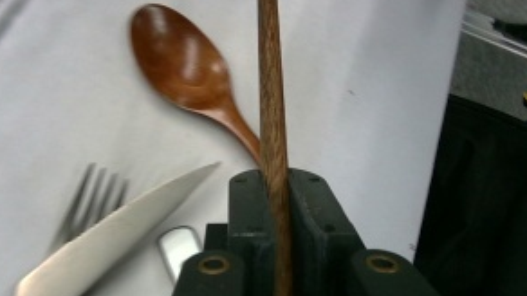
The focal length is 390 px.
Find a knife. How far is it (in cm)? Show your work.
Location: (94, 257)
Opposite edges: (56, 253), (90, 289)
Size in pixels = √((90 - 56)² + (289 - 253)²) = 50 px
Actual size ≈ 2.0 cm
Distance from the camera = focal length · actual size / size in pixels = 390 · 2.0 / 50 = 15.6 cm
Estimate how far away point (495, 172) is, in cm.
27.3
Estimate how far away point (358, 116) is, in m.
0.222
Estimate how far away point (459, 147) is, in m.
0.277
